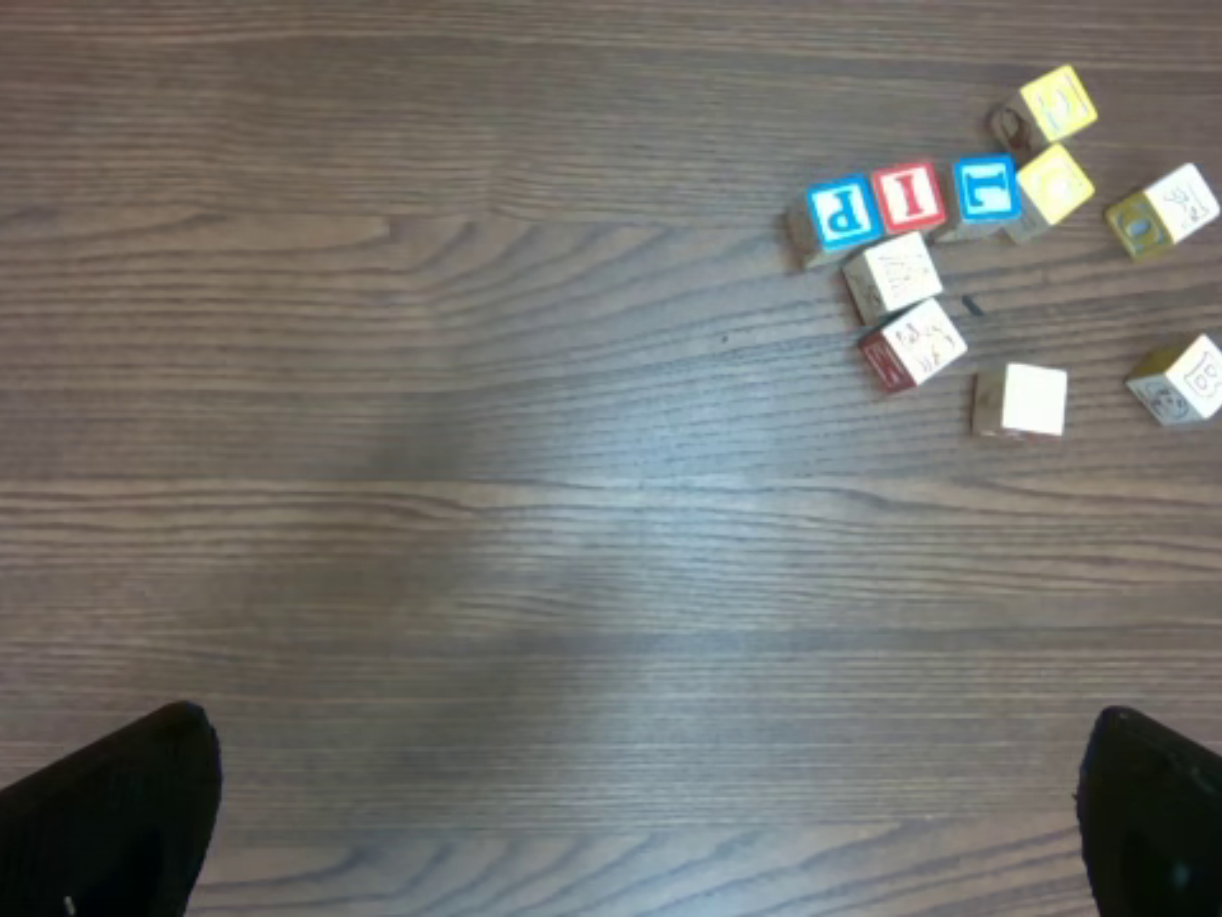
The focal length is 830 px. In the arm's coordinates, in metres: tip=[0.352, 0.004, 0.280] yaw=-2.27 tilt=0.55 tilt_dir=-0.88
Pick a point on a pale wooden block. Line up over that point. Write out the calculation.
Pale wooden block: at (892, 276)
Where the gripper would land: (561, 586)
Gap right in the picture ≈ 0.146 m
Gap up in the picture ≈ 0.143 m
Picture right, in the arm's axes = (cos(yaw), sin(yaw)) = (cos(-2.27), sin(-2.27)) = (-0.644, -0.765)
Picture up, in the arm's axes = (-sin(yaw), cos(yaw)) = (0.765, -0.644)
Move = gap right · picture right + gap up · picture up = 0.146 · (-0.644, -0.765) + 0.143 · (0.765, -0.644) = (0.015, -0.204) m
New position = tip + move = (0.352, 0.004) + (0.015, -0.204) = (0.367, -0.200) m
Length of the move = √(0.015² + (-0.204)²) = 0.205 m
Lined up to begin with (within 0.02 m)? 0.205 ≥ 0.02, so no
